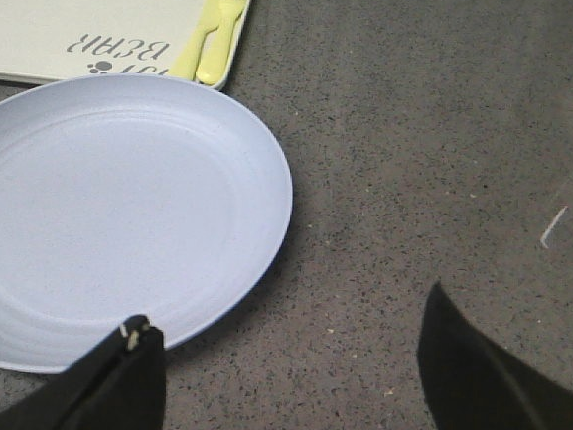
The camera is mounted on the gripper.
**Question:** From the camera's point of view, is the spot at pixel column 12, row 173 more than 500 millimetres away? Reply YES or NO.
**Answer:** NO.

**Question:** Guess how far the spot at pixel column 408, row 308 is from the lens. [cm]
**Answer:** It's 29 centimetres away.

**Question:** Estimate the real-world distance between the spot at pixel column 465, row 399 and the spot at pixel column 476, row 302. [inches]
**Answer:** Best guess: 8 inches.

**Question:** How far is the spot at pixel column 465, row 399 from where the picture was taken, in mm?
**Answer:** The spot at pixel column 465, row 399 sits about 91 millimetres away.

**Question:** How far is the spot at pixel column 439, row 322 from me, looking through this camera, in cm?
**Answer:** It's 10 centimetres away.

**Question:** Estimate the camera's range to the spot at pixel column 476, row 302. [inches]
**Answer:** 11 inches or so.

